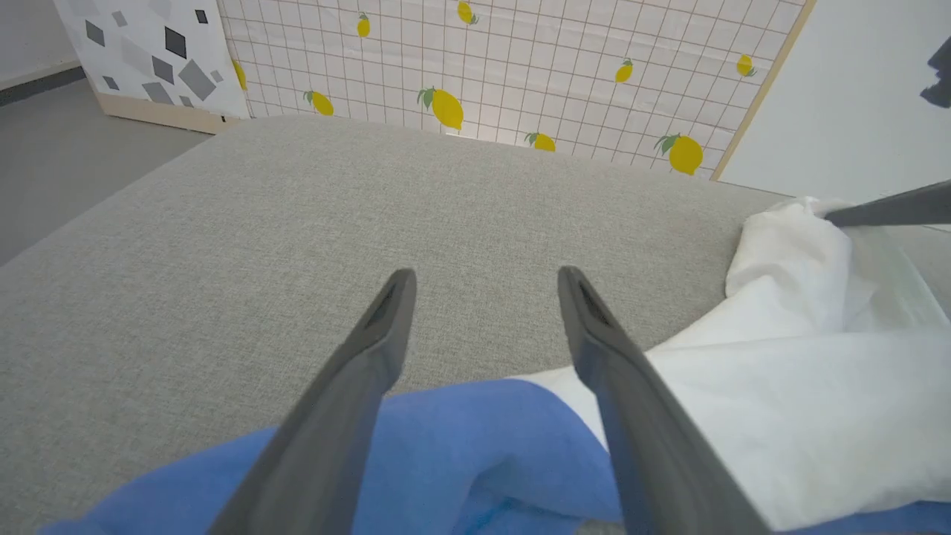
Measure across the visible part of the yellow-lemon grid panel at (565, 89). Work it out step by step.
Actual span ≈ 123.1 cm
Opposite edges: (247, 89), (758, 89)
Span in the image = 758 - 247 = 511 px
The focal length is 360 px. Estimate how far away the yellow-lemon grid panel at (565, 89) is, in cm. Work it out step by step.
Depth = focal length * actual span / span in the image = 360 * 123.1 / 511 = 86.7 cm
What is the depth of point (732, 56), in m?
0.72
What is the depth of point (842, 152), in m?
0.93
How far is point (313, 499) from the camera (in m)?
0.05
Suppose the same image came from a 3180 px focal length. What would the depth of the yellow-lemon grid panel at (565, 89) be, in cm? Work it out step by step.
Depth = focal length * actual span / span in the image = 3180 * 123.1 / 511 = 766.1 cm
